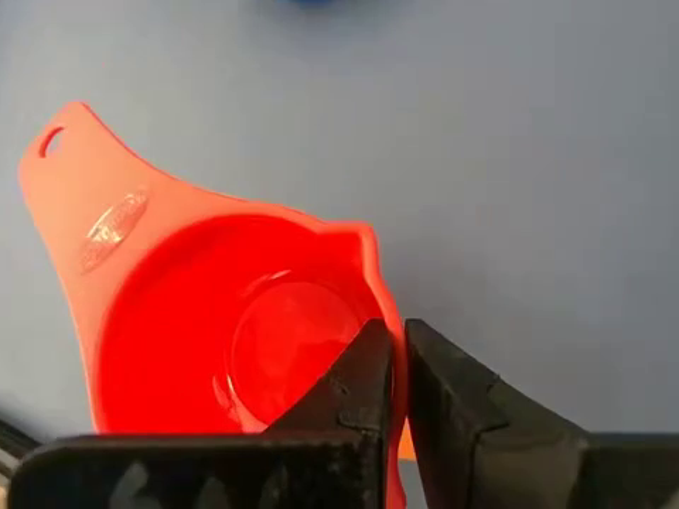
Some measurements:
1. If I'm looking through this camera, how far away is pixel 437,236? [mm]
210 millimeters
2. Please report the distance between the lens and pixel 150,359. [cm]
12.2 centimeters
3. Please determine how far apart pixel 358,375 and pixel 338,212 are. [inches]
6.2 inches
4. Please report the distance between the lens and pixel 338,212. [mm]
227 millimeters
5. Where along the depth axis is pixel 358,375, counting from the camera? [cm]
7.5 centimeters
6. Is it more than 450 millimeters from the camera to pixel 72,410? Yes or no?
no
